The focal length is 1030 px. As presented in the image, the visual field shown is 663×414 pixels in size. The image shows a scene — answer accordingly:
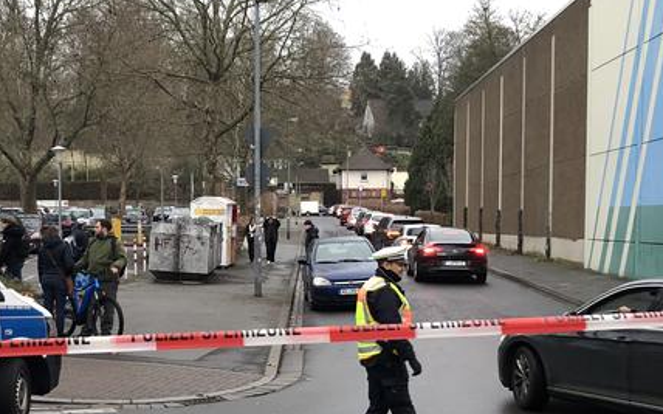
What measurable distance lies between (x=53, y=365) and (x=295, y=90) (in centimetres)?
3107

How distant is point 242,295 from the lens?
2283 cm

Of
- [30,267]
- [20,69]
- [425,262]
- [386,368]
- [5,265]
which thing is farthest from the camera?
[20,69]

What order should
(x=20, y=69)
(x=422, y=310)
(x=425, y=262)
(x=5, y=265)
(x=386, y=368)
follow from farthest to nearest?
(x=20, y=69) > (x=425, y=262) > (x=422, y=310) > (x=5, y=265) > (x=386, y=368)

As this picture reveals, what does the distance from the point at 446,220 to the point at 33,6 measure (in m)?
40.2

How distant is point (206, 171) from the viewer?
135 ft

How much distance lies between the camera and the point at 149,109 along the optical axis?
51.7 meters

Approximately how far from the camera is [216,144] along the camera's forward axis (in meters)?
40.9

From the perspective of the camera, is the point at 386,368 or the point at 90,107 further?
the point at 90,107

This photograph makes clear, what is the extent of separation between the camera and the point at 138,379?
1169 centimetres

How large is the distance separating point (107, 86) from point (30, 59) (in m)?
4.30

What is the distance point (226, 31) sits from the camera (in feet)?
132

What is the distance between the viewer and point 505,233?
4525 cm

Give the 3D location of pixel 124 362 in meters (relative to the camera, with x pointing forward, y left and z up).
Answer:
(13.07, 2.67, -1.99)

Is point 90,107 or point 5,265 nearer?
point 5,265

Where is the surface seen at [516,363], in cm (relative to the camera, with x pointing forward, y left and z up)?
(1029, -183, -155)

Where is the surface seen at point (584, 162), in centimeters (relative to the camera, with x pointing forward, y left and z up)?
(3259, -773, 133)

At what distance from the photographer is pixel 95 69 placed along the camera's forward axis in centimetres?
4326

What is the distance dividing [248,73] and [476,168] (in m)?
16.0

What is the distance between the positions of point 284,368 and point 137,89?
32480 millimetres

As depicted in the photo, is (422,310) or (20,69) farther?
(20,69)

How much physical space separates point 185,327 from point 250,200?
108ft

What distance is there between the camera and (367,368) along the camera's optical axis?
7.46 metres
